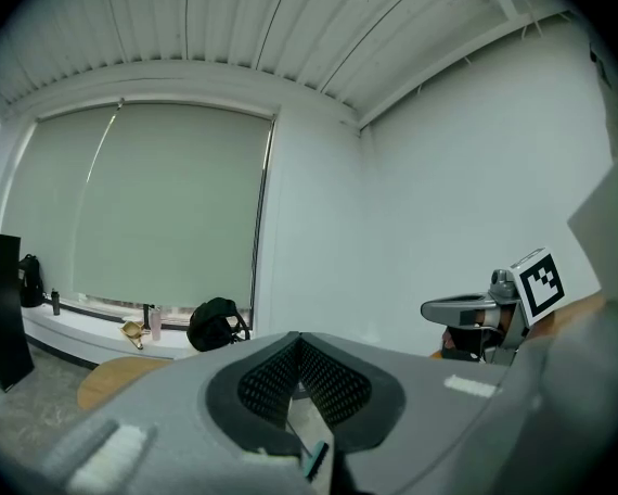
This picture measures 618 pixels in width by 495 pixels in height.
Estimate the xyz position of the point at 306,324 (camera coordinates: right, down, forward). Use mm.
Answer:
(-17, 637, 1283)

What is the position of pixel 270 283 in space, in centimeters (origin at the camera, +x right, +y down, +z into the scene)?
(-28.5, 27.1, 117.6)

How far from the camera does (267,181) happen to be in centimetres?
133.9

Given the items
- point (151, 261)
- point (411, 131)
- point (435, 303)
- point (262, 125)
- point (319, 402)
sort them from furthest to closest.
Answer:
point (262, 125), point (411, 131), point (151, 261), point (435, 303), point (319, 402)

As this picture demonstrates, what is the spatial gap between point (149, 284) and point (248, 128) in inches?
65.76

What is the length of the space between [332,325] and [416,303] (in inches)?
29.10

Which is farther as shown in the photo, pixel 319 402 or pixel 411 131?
pixel 411 131

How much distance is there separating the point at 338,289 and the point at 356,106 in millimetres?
2088

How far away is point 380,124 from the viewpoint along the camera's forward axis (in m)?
1.57

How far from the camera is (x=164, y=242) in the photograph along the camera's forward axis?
39.59 inches

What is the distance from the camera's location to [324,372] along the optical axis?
0.08 metres

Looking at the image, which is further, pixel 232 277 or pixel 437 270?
pixel 232 277

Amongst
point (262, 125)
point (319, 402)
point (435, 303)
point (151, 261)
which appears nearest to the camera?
point (319, 402)

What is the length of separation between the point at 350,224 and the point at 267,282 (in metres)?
0.95

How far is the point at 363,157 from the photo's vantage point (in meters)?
1.73

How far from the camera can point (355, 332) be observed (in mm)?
1520

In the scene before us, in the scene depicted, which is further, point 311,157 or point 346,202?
point 346,202

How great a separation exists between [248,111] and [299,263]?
5.258 feet

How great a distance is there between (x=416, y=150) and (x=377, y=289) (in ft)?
4.31

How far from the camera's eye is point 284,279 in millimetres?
1227

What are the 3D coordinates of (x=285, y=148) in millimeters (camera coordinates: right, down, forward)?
(-192, -872, 1308)

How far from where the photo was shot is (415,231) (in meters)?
1.22

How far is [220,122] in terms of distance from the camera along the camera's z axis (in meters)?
1.23
